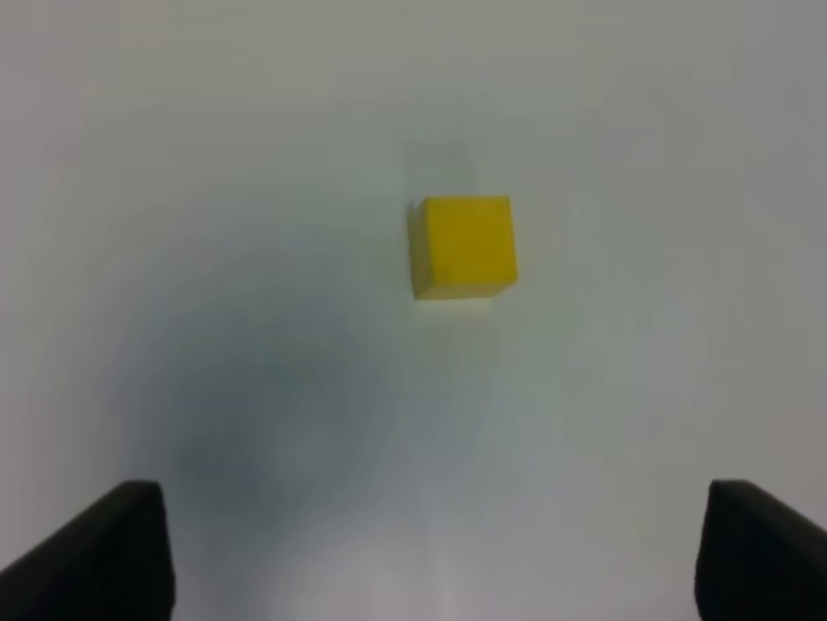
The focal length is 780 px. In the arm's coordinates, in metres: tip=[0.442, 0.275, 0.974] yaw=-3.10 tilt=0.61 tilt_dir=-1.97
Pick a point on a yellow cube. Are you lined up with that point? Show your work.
Yellow cube: pixel (463, 258)
Where the gripper would land, going straight down: (273, 457)
Error right in the picture ≈ 0.076 m
Error up in the picture ≈ 0.085 m
Picture right, in the arm's axes = (cos(yaw), sin(yaw)) = (cos(-3.10), sin(-3.10)) = (-0.999, -0.042)
Picture up, in the arm's axes = (-sin(yaw), cos(yaw)) = (0.042, -0.999)
Move = error right · picture right + error up · picture up = 0.076 · (-0.999, -0.042) + 0.085 · (0.042, -0.999) = (-0.072, -0.088) m
Target = tip + move = (0.442, 0.275) + (-0.072, -0.088) = (0.370, 0.187) m
Distance to move = √((-0.072)² + (-0.088)²) = 0.114 m
Lined up (within 0.02 m)? 0.114 ≥ 0.02, so no
